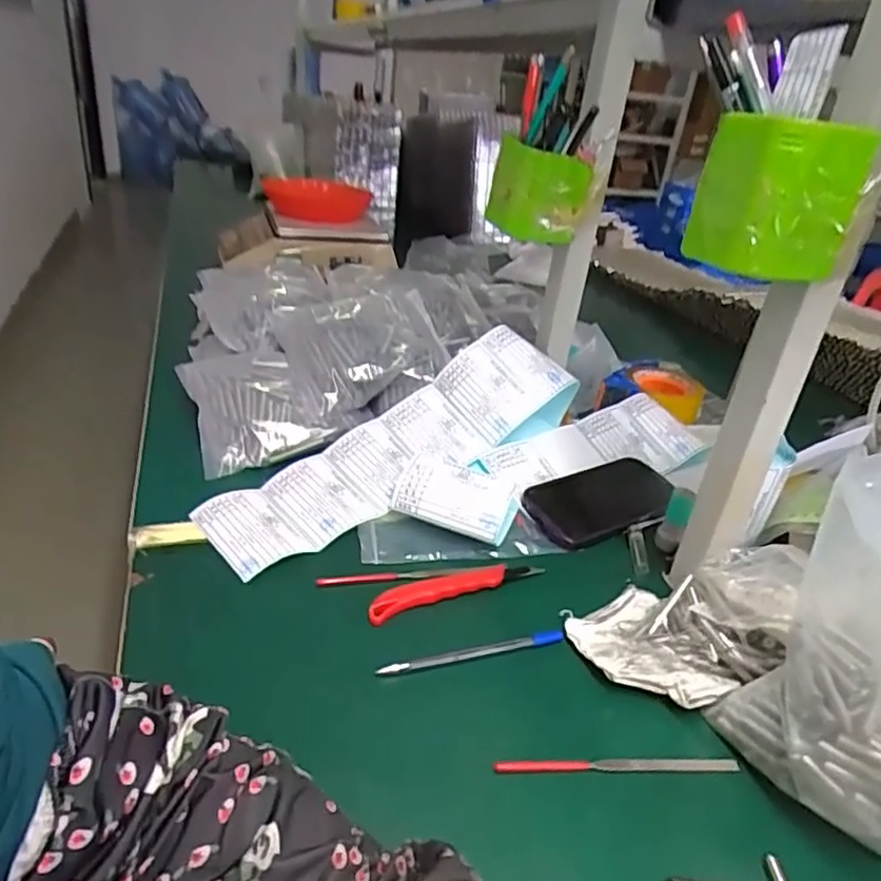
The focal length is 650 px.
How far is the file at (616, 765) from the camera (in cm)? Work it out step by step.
Opposite edges: (492, 767), (739, 765)
True span parallel to the image plane ≈ 15.3 cm
Apparent span = sqrt((739 - 492)^2 + (767 - 765)^2) = 247 px
Depth = focal length * true span / apparent span = 650 * 15.3 / 247 = 40.3 cm
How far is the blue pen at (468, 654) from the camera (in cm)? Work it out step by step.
Opposite edges: (374, 673), (563, 635)
True span parallel to the image plane ≈ 13.8 cm
Apparent span = sqrt((563 - 374)^2 + (673 - 635)^2) = 193 px
Depth = focal length * true span / apparent span = 650 * 13.8 / 193 = 46.5 cm
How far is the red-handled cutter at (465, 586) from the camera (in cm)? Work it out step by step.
Opposite edges: (371, 625), (542, 569)
True span parallel to the image plane ≈ 14.4 cm
Apparent span = sqrt((542 - 371)^2 + (625 - 569)^2) = 180 px
Depth = focal length * true span / apparent span = 650 * 14.4 / 180 = 52.0 cm
